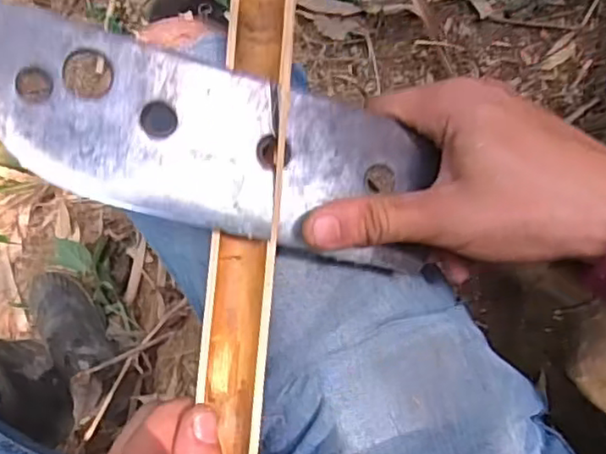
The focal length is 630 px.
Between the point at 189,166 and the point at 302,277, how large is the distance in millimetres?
82

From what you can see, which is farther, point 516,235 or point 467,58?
point 467,58

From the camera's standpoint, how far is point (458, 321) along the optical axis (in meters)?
0.330

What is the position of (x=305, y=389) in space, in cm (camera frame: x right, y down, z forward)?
(0.1, 8.6, 33.4)

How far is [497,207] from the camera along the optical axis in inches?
10.56

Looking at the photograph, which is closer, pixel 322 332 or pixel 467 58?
pixel 322 332

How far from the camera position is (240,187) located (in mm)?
283

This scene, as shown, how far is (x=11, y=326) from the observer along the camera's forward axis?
933mm

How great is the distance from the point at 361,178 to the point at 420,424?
133mm

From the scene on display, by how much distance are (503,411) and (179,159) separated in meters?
0.217

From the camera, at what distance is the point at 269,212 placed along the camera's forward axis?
0.287 m

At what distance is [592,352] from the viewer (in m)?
0.336

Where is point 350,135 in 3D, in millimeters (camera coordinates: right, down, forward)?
(22, -42, 299)

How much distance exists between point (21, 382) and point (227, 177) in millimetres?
426

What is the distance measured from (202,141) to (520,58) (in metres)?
0.490

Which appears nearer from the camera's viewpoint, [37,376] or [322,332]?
[322,332]

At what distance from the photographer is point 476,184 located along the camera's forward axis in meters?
0.272

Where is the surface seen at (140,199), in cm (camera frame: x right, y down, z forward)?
(-7.1, -1.2, 27.0)

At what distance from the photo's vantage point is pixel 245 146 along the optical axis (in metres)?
0.282

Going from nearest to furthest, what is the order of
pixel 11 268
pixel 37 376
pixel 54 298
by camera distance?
pixel 37 376 < pixel 54 298 < pixel 11 268

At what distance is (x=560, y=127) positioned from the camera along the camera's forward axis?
276 millimetres

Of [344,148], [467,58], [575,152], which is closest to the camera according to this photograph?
[575,152]

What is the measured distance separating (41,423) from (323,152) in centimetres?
47.4
